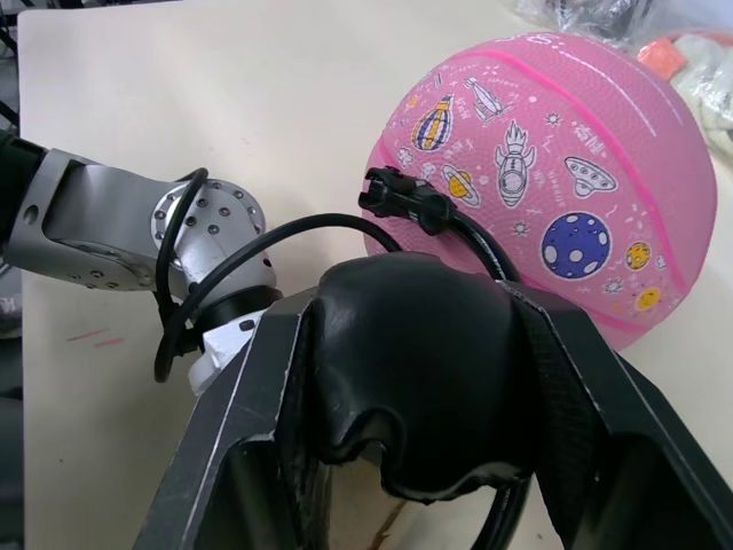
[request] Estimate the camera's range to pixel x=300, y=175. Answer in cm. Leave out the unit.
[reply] 39.3
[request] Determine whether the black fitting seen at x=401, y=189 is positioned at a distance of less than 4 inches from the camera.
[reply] no
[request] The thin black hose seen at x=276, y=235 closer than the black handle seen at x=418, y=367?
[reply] no
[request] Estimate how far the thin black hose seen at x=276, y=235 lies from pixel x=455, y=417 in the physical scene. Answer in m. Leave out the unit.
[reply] 0.149
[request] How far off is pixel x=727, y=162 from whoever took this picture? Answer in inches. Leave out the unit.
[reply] 17.7
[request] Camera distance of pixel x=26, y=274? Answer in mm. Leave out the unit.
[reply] 302
